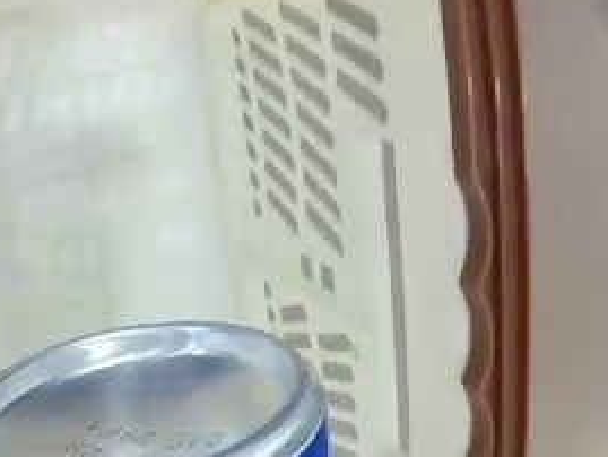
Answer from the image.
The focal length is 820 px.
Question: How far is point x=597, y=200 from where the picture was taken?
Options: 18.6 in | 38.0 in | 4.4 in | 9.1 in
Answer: 18.6 in

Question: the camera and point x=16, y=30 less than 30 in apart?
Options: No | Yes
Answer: Yes

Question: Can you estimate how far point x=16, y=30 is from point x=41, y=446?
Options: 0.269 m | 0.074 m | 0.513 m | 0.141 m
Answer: 0.269 m

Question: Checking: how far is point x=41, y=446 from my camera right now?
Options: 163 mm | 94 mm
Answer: 94 mm

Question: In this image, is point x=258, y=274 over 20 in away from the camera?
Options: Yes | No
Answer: No

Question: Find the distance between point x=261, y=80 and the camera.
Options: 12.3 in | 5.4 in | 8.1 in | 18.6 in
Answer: 12.3 in

